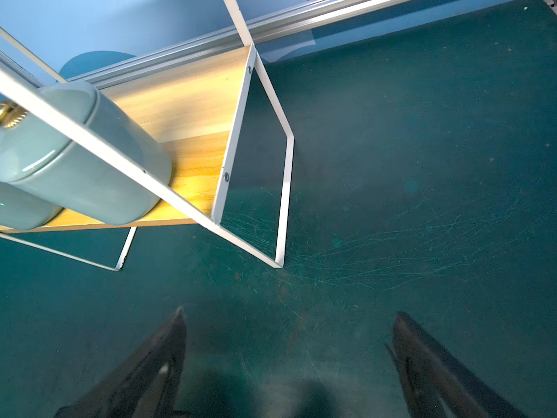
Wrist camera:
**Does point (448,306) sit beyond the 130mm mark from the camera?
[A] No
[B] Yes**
[B] Yes

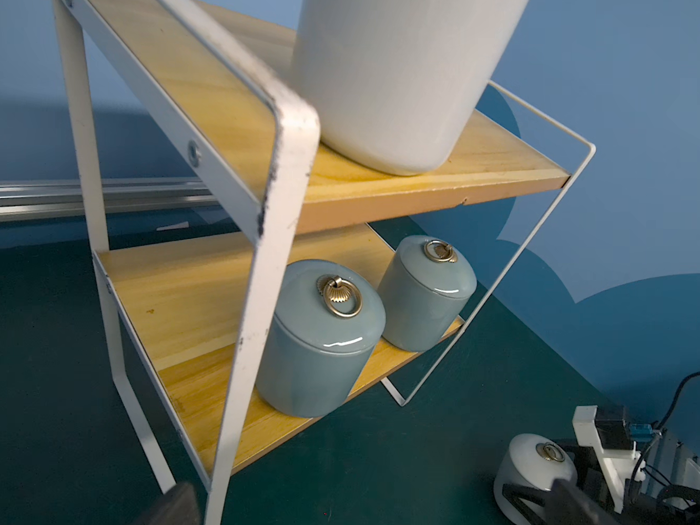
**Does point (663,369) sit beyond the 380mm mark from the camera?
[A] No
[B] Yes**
[B] Yes

